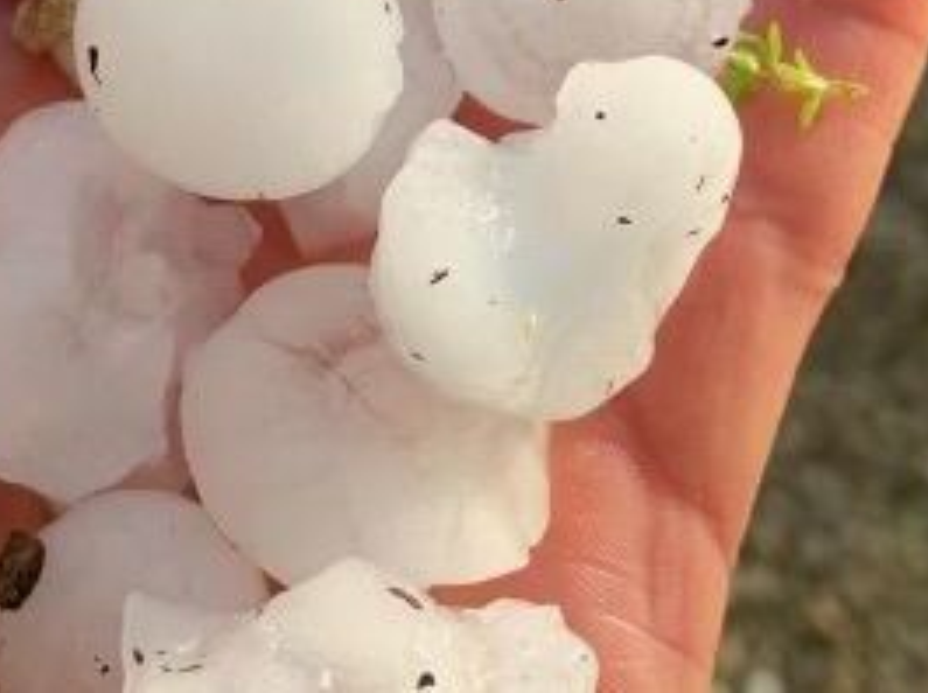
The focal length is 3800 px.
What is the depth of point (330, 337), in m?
0.258
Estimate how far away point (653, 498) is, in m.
0.270
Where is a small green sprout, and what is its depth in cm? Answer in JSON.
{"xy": [782, 75], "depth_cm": 26.9}
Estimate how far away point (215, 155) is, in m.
0.254
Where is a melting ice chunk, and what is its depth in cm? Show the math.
Pixel: (78, 302)
Opposite edges: (50, 498), (92, 113)
Apparent span = sqrt((92 - 50)^2 + (498 - 113)^2) = 387 px
True span ≈ 2.6 cm
Distance = focal length * true span / apparent span = 3800 * 2.6 / 387 = 25.5 cm
